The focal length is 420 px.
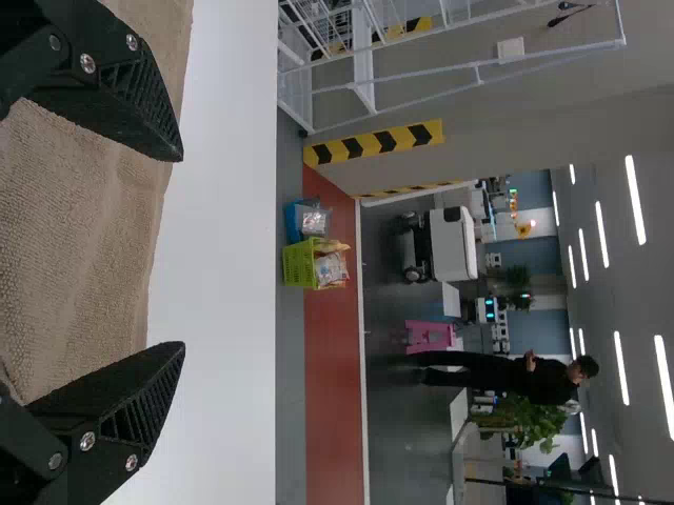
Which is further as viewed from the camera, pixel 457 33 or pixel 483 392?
pixel 483 392

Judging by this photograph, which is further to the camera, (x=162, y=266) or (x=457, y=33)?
(x=457, y=33)

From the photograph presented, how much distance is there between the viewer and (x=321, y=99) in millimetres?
2418

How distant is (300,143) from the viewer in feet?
7.862

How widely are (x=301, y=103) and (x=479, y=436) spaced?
7456mm

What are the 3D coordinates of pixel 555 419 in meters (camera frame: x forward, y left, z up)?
(7.981, -4.144, -3.297)

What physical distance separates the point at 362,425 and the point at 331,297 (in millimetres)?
996

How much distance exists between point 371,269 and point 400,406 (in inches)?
53.25

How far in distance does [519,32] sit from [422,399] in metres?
3.704

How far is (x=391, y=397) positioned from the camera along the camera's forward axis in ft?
11.601

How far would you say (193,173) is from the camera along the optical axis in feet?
1.272

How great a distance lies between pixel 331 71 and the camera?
7.928ft

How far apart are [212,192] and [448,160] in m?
2.196

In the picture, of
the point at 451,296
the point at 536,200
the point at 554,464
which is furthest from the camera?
the point at 536,200

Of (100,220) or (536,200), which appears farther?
(536,200)

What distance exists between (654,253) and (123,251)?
6.199 meters

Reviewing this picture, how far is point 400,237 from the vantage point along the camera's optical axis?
430.3cm

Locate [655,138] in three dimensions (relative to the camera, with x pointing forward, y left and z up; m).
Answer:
(2.201, -1.680, 0.601)

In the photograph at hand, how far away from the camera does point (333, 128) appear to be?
7.678ft

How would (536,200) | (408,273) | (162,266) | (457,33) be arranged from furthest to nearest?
(536,200) → (408,273) → (457,33) → (162,266)

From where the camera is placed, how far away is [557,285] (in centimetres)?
1252.2

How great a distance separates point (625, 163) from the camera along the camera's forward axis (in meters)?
5.827

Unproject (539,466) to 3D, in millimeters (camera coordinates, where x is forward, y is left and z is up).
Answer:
(9717, -4677, -5142)
